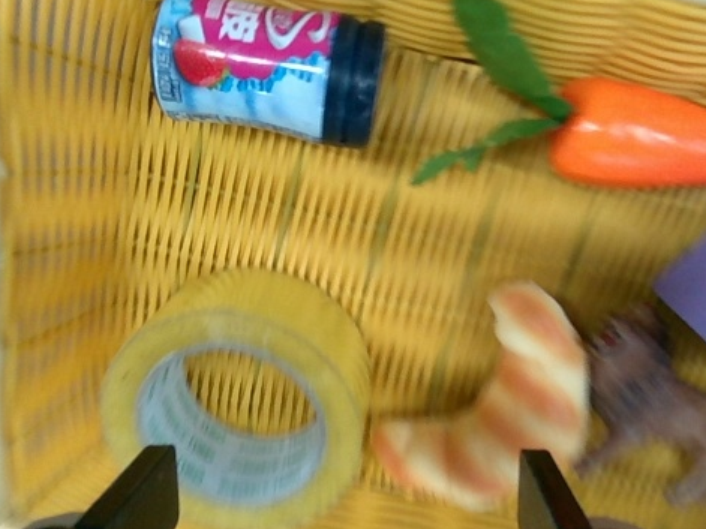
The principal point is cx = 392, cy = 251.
Prompt: How far is the tape from the fingertips along the camera's axes (x right, y down, z forward)? Express x, y, z in centimeters as the signed offset from the fingertips to it.
Response: (-5.7, 4.9, 10.8)

